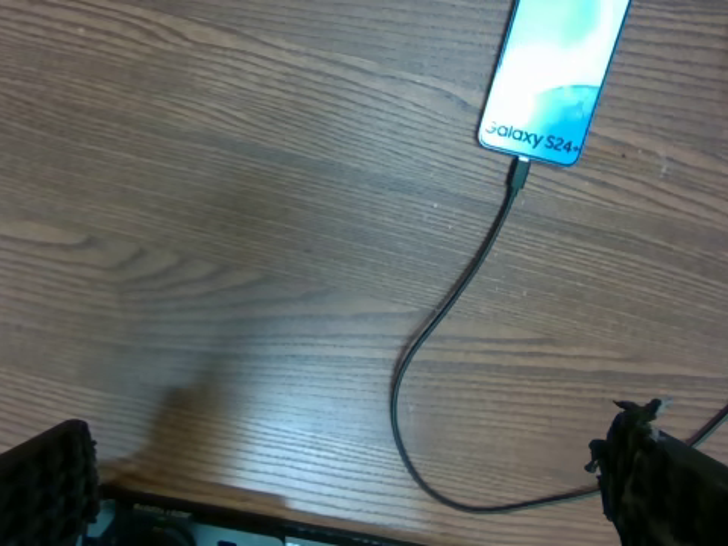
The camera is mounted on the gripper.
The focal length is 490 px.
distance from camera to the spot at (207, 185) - 13.8 inches.
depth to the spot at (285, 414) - 15.5 inches.
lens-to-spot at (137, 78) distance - 13.0 inches.
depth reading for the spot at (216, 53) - 13.0 inches.
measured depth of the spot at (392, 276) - 14.8 inches.
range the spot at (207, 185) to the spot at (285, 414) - 7.4 inches.
